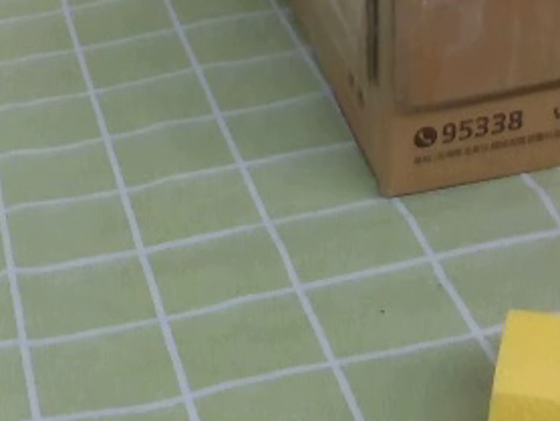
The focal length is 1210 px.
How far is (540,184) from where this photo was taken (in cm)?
48.3

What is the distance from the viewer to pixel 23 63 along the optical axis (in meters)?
0.590

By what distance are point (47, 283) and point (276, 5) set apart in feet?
0.744

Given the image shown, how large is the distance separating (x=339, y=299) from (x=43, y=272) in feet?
0.372

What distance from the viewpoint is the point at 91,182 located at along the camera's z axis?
505mm

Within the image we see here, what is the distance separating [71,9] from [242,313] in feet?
0.861

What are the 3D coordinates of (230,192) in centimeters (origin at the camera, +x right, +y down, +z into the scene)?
(-2.0, -0.7, 49.3)

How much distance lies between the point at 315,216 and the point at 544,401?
0.156m

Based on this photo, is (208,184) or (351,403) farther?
(208,184)

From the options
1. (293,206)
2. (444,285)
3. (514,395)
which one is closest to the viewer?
(514,395)

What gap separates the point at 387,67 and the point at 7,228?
0.533 feet

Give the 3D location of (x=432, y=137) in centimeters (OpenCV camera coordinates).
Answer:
(5.6, -2.7, 46.4)

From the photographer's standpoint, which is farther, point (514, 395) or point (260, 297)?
point (260, 297)

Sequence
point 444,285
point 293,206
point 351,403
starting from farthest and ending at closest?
1. point 293,206
2. point 444,285
3. point 351,403

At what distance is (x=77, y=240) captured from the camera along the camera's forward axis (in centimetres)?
47.2

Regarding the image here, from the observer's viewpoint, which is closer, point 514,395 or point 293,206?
point 514,395

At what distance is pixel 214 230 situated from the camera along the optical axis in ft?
1.552

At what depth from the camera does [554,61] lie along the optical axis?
451 mm

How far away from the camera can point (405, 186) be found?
0.477 meters

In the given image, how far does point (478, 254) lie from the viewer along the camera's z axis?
451 mm

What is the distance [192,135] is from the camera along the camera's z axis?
529mm

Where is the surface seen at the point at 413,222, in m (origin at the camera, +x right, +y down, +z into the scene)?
(0.050, 0.005, 0.469)

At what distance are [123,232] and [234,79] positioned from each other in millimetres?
119
